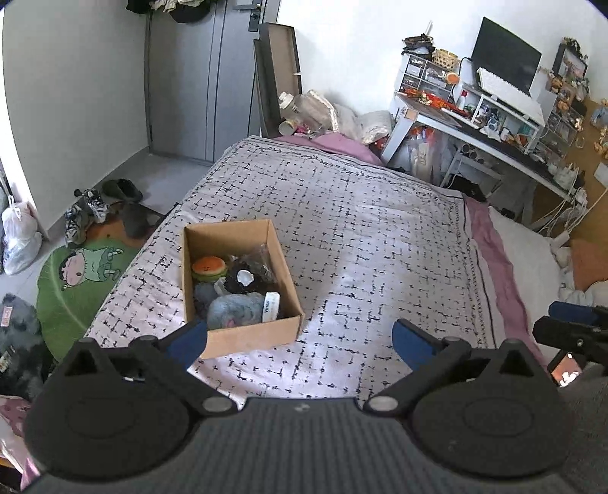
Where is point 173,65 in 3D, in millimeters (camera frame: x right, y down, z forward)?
(-718, -1055, 1210)

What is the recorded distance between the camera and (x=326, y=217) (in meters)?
0.665

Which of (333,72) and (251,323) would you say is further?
(333,72)

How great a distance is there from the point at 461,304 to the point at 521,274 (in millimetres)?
341

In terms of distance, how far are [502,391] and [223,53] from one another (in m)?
1.578

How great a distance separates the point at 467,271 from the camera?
612mm

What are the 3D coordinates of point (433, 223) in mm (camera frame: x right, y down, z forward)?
(364, -83, 717)

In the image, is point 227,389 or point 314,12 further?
point 314,12

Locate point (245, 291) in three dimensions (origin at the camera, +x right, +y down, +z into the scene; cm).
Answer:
(-8.6, 5.8, 42.8)

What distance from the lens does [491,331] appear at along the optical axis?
49.6 centimetres

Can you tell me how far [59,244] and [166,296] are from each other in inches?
41.46

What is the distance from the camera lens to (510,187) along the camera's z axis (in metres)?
1.206

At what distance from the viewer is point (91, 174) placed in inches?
45.73

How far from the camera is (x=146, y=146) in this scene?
1.559m

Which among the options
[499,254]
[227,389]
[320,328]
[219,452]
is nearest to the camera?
[219,452]

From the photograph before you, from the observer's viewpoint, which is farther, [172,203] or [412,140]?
[172,203]

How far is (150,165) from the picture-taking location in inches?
60.10

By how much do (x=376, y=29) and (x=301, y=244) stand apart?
107.5cm

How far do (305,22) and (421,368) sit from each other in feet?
4.637

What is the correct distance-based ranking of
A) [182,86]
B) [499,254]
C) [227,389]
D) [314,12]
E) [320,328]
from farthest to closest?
[182,86]
[314,12]
[499,254]
[320,328]
[227,389]

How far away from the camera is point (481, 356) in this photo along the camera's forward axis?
0.073 metres

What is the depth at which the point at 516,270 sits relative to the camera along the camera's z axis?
664 millimetres

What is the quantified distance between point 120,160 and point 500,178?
203.9 centimetres
